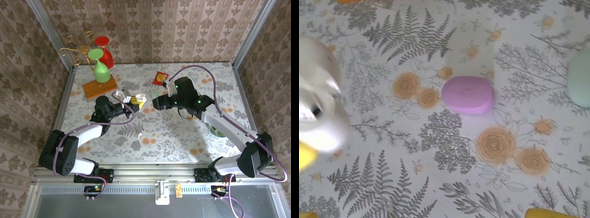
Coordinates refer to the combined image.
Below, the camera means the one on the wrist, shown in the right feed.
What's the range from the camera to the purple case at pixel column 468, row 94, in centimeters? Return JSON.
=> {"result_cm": 32.7}
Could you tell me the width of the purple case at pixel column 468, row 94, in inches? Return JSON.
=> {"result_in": 2.4}
